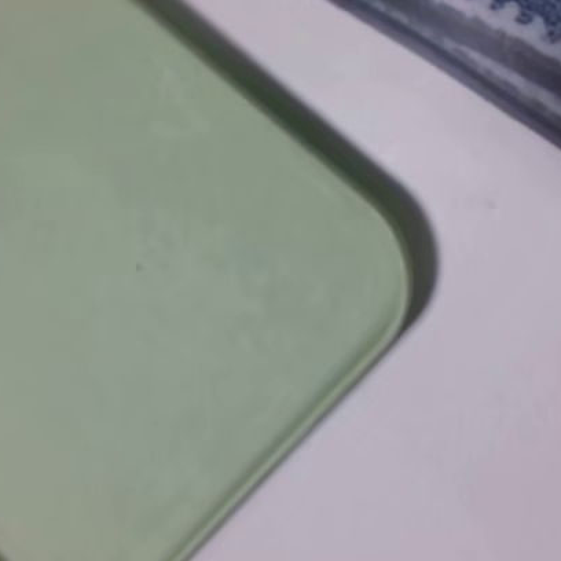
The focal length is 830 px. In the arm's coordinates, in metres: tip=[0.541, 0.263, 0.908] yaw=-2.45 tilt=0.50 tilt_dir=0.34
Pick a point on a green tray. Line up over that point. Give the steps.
Green tray: at (61, 239)
Where the gripper would land: (479, 244)
Offset right in the picture: about -0.162 m
Offset up in the picture: about -0.012 m
Picture right, in the arm's axes = (cos(yaw), sin(yaw)) = (cos(-2.45), sin(-2.45)) = (-0.770, -0.638)
Picture up, in the arm's axes = (-sin(yaw), cos(yaw)) = (0.638, -0.770)
Move = offset right * picture right + offset up * picture up = -0.162 * (-0.770, -0.638) + (-0.012) * (0.638, -0.770) = (0.117, 0.113) m
Goal = tip + move = (0.541, 0.263) + (0.117, 0.113) = (0.658, 0.376) m
Length of the move = sqrt(0.117^2 + 0.113^2) = 0.163 m
Lined up already (within 0.02 m)? 0.163 >= 0.02, so no
